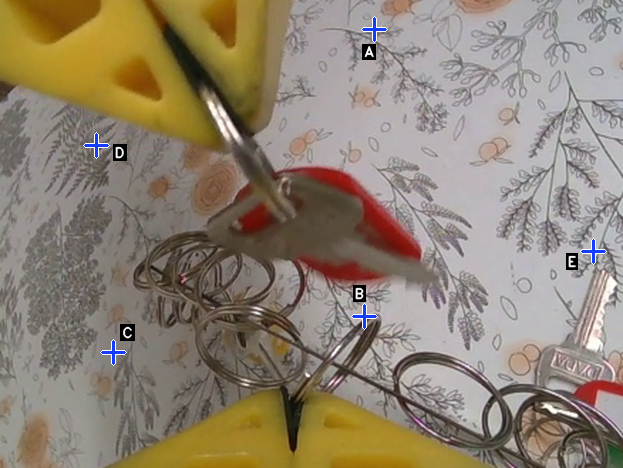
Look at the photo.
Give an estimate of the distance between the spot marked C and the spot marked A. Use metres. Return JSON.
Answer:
{"estimate_m": 0.261}
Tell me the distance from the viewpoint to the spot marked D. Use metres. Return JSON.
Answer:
{"estimate_m": 0.465}
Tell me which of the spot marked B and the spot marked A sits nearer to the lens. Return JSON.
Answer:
{"estimate": "spot marked B"}
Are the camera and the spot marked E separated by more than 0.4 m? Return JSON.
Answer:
{"estimate": false}
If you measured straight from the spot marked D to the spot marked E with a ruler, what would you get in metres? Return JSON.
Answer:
{"estimate_m": 0.391}
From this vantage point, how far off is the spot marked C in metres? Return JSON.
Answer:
{"estimate_m": 0.348}
